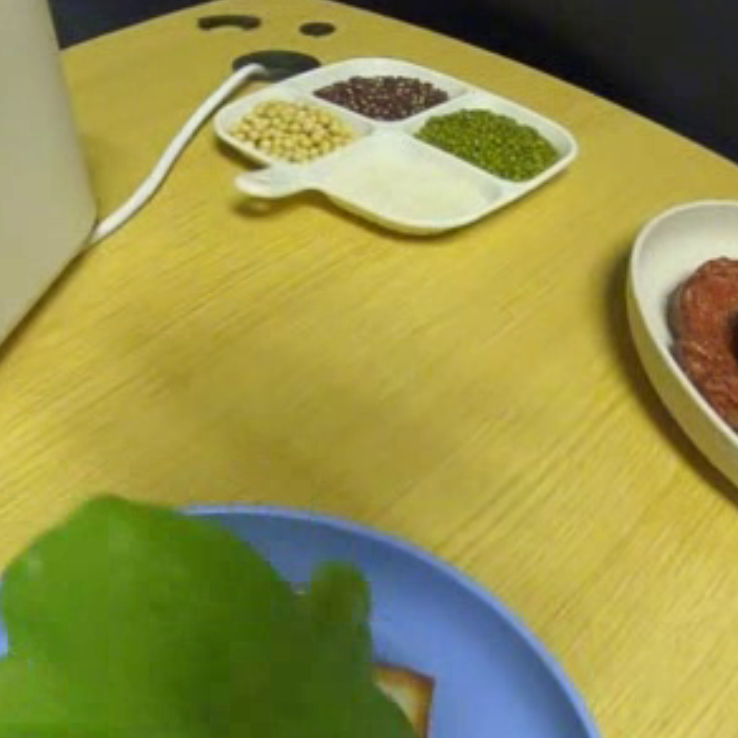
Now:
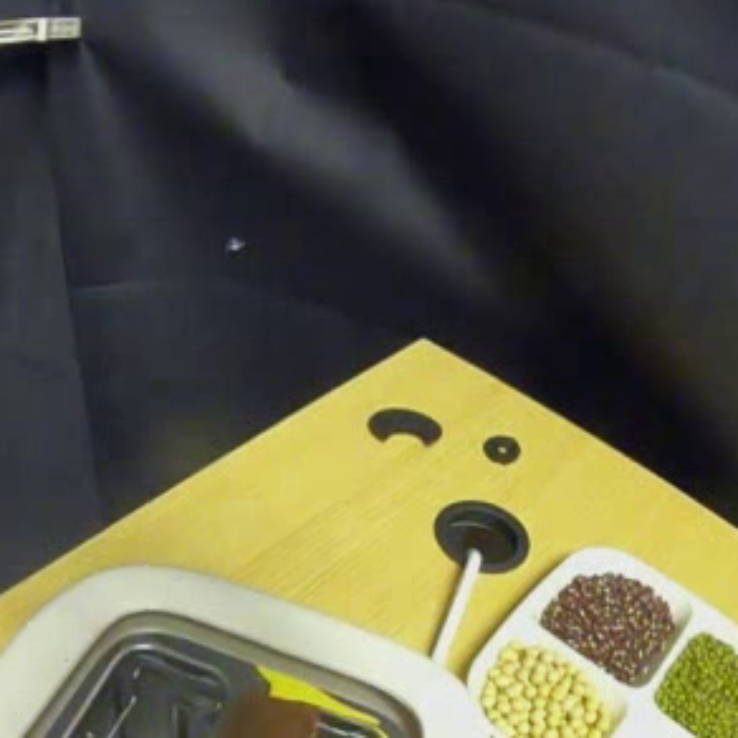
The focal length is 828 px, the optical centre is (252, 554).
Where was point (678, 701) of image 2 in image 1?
[438, 137]
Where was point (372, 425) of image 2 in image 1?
[200, 24]
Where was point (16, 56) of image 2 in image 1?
out of view
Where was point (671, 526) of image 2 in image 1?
[475, 66]
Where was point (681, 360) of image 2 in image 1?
out of view
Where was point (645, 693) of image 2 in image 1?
[398, 127]
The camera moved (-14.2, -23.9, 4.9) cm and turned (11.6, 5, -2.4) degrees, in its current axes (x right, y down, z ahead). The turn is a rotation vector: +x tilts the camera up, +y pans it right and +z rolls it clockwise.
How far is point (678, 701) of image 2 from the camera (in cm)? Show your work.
Match in image 1: (438, 137)
Lens distortion: too large to triangulate
Depth by eye ≈ 36.2 cm
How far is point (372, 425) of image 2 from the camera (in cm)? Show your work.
Match in image 1: (200, 24)
Lens distortion: too large to triangulate
Depth by eye ≈ 51.6 cm
